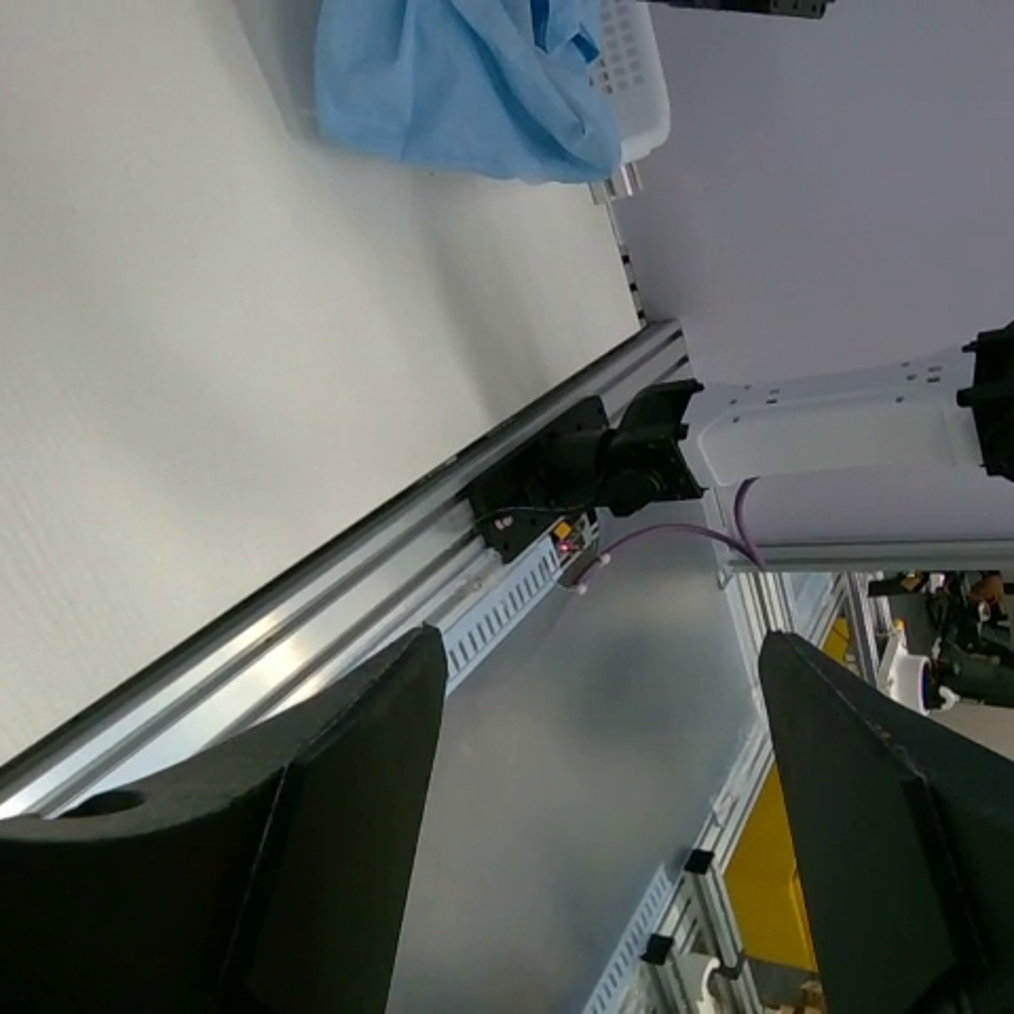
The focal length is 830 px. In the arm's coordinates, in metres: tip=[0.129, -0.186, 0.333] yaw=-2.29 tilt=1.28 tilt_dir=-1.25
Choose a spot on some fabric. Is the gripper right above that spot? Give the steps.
Fabric: at (472, 85)
Going straight down, the gripper lands: left of the image
Gap right in the image ≈ 0.205 m
Gap up in the image ≈ 0.297 m
Image right, in the arm's axes = (cos(yaw), sin(yaw)) = (cos(-2.29), sin(-2.29)) = (-0.659, -0.752)
Image up, in the arm's axes = (-sin(yaw), cos(yaw)) = (0.752, -0.659)
Move = gap right × image right + gap up × image up = 0.205 × (-0.659, -0.752) + 0.297 × (0.752, -0.659) = (0.088, -0.350) m
Goal = tip + move = (0.129, -0.186) + (0.088, -0.350) = (0.217, -0.536) m
Distance to move = √(0.088² + (-0.350)²) = 0.361 m
Lined up (within 0.02 m)? 0.361 ≥ 0.02, so no
